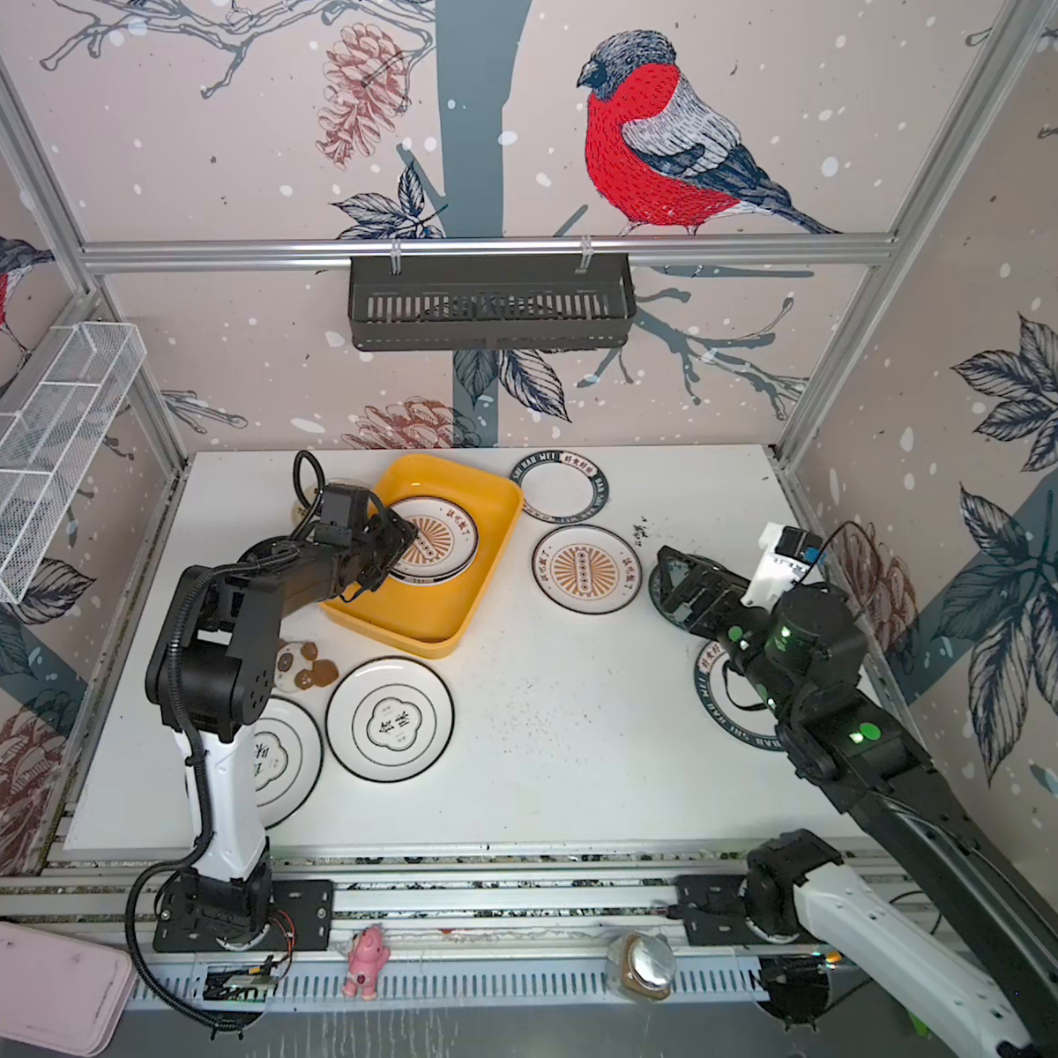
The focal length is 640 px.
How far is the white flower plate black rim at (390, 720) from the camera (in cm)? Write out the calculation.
Endpoints: (345, 674), (436, 765)
Physical size ≈ 18.1 cm
Size in pixels = √((436 − 345)² + (765 − 674)²) = 129 px
Depth = focal length × physical size ÷ size in pixels = 640 × 18.1 ÷ 129 = 89.8 cm
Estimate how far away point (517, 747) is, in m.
0.871
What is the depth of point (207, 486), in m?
1.206
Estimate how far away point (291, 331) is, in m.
1.070
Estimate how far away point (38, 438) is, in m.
0.820
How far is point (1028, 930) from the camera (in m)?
0.430
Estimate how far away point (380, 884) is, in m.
0.776
